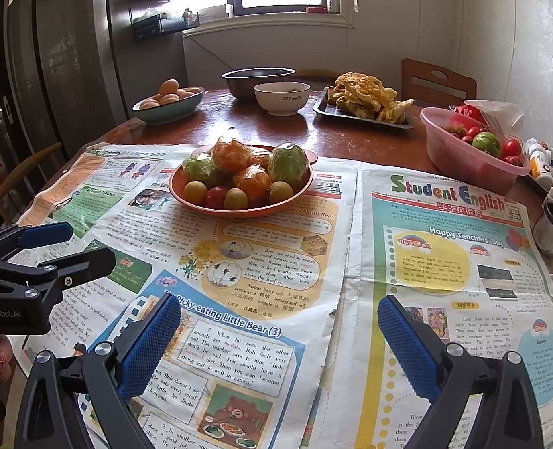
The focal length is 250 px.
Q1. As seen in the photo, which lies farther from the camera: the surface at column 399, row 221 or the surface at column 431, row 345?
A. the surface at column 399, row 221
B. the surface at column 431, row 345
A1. A. the surface at column 399, row 221

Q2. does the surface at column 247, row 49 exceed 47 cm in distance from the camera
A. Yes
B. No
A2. A. Yes

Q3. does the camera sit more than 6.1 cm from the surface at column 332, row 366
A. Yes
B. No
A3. A. Yes

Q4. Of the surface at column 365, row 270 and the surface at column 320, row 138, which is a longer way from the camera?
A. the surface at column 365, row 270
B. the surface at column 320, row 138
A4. B. the surface at column 320, row 138

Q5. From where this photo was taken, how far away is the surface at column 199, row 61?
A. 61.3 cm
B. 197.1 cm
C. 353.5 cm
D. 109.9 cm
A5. D. 109.9 cm

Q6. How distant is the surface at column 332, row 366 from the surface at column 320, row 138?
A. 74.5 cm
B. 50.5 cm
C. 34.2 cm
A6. C. 34.2 cm

